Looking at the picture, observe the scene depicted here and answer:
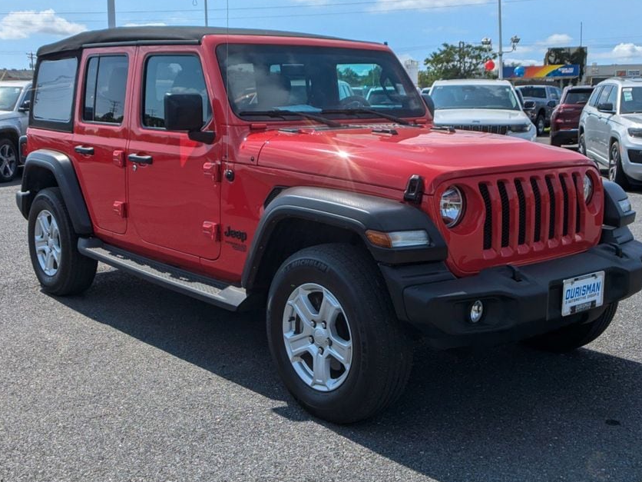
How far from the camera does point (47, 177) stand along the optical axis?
6341 millimetres

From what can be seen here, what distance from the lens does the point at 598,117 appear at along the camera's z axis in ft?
42.7

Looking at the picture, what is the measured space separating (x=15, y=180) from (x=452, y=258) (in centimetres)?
1253

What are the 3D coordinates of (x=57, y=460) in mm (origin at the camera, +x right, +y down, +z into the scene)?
(-1141, 947, 3483)

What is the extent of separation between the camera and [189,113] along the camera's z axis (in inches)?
172

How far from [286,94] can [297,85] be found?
13 centimetres

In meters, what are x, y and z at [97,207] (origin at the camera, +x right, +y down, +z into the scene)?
(-1.58, -0.23, 5.68)

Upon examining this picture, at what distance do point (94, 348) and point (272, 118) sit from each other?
5.94ft

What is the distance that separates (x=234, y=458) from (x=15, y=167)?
1210 centimetres

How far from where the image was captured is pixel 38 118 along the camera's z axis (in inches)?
256

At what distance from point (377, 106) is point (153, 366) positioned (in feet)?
7.11

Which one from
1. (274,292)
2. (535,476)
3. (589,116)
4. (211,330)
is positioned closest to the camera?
(535,476)

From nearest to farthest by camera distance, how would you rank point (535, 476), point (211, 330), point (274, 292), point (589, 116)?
point (535, 476)
point (274, 292)
point (211, 330)
point (589, 116)

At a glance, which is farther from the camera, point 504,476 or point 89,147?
point 89,147

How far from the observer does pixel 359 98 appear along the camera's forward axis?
5.16m

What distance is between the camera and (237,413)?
13.0 feet

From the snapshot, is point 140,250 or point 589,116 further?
point 589,116

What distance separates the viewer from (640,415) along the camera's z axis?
392 cm

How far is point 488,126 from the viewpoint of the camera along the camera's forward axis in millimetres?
12140

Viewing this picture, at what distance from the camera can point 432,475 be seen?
3338mm

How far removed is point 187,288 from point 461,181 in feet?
6.03

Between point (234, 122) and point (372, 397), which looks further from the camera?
point (234, 122)

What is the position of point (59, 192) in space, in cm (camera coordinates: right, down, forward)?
(-197, -36, 605)
